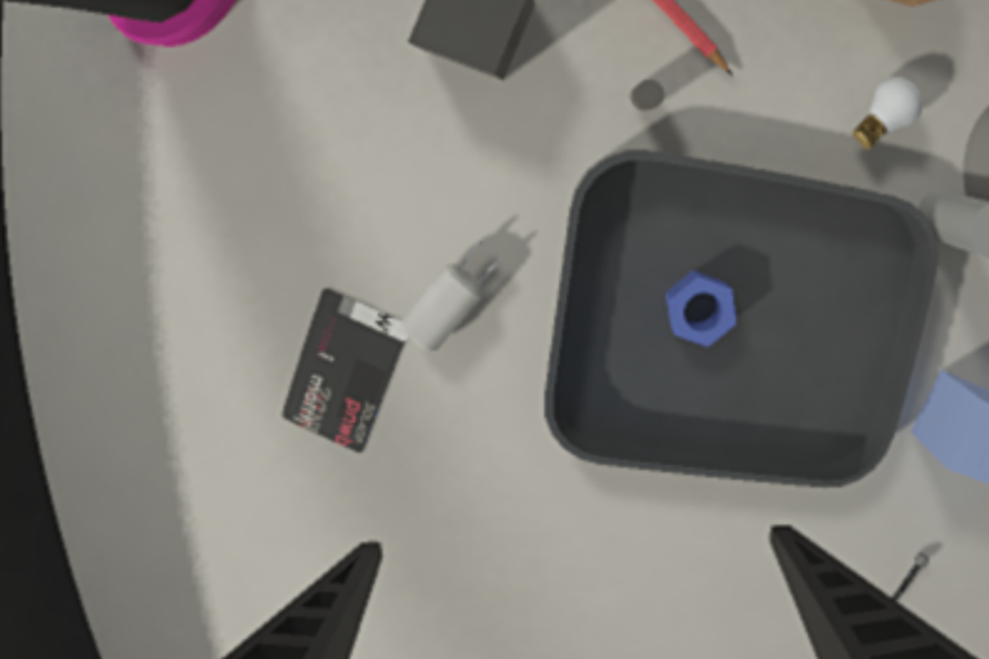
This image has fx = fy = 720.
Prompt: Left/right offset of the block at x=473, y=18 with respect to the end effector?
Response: 0.043 m to the left

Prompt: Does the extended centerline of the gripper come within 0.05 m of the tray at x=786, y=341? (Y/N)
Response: N

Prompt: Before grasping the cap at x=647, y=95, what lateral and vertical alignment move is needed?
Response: 0.038 m to the right, 0.114 m up

